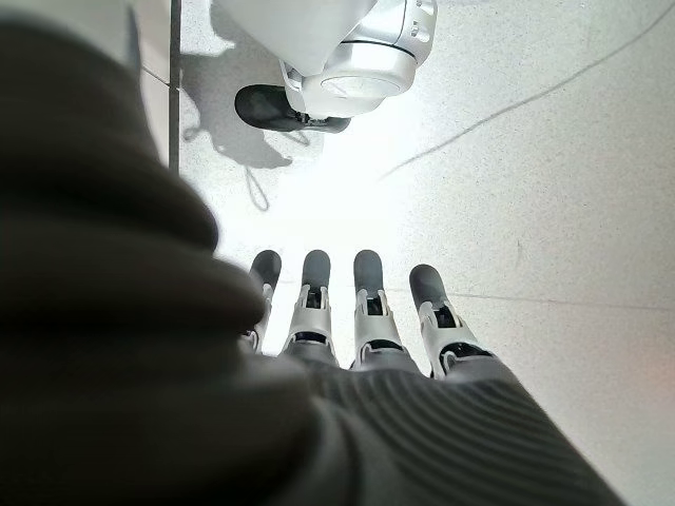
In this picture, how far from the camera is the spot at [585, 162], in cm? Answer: 52 centimetres
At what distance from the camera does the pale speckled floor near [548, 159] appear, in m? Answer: 0.51 metres
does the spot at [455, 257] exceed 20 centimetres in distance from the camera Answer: yes
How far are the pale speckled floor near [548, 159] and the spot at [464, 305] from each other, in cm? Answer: 28 centimetres
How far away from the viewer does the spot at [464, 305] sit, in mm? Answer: 556 millimetres
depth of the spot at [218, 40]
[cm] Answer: 44 centimetres
